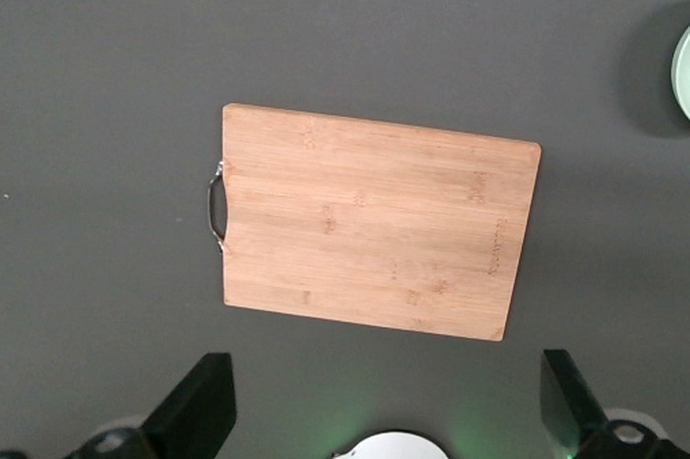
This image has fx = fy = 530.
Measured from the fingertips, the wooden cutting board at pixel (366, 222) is 41.4 cm away.
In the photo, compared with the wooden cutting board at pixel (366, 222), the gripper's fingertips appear lower.
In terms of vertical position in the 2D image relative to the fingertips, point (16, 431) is further down.
